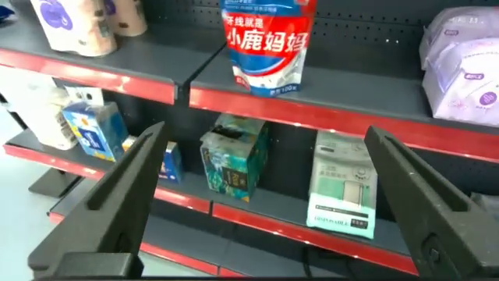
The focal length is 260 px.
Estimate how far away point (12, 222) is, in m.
1.147
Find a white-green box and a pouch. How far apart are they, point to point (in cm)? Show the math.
White-green box: pixel (341, 191), depth ≈ 68.3 cm
Pouch: pixel (269, 43), depth ≈ 40.5 cm
Difference across the image ≈ 35.5 cm
Depth difference = 68.3 − 40.5 = 27.8 cm
Straight-line distance = √(difference across the image² + depth difference²) = √(35.5² + 27.8²) = 45.1 cm
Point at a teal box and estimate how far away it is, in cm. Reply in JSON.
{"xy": [234, 156], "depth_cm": 62.7}
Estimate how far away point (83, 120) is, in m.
0.733
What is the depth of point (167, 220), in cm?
104.3
